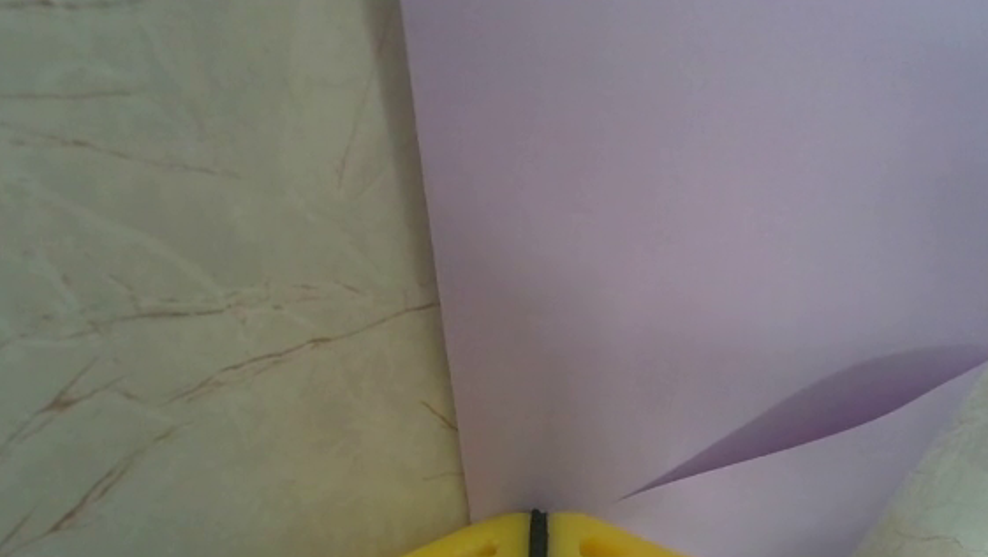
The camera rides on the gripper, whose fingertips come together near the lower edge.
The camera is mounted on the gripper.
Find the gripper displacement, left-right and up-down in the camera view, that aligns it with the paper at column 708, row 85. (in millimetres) Adjust 21 mm to the right and 58 mm up.
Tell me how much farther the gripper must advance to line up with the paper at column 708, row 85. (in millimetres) The paper at column 708, row 85: 19 mm.
